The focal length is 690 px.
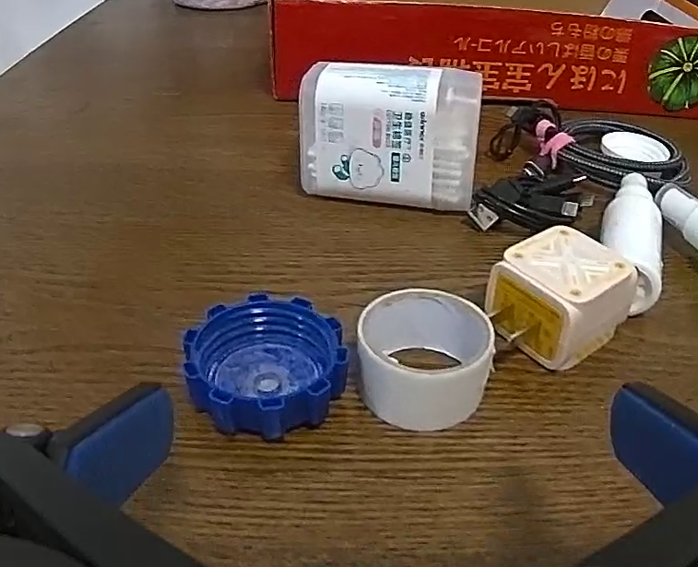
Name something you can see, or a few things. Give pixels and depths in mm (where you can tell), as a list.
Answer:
- white tape roll [425, 370]
- red open box [498, 53]: 425 mm
- white spray bottle [639, 232]: 270 mm
- blue cap [262, 378]
- cotton-swab box [386, 134]: 307 mm
- cream plug adapter [558, 297]: 227 mm

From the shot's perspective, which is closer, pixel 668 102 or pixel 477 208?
pixel 477 208

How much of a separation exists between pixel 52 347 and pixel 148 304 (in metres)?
0.04

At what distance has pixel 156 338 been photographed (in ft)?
0.83

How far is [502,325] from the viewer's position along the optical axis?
253 mm

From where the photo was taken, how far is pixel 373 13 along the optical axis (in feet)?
1.34

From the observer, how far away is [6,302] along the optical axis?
26.8 centimetres

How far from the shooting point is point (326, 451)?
0.21 m

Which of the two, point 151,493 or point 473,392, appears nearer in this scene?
point 151,493

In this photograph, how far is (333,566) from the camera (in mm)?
179

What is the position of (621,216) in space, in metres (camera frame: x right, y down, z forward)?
(0.119, -0.028, 0.284)

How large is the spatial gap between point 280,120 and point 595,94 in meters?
0.22

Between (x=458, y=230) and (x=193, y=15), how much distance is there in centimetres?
45.4

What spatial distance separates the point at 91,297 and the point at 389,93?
0.515ft

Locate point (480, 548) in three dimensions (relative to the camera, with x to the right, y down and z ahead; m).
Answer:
(0.036, 0.076, 0.184)

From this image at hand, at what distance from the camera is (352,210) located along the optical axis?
33.4 centimetres

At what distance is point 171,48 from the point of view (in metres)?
0.55

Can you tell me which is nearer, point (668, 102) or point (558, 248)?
point (558, 248)
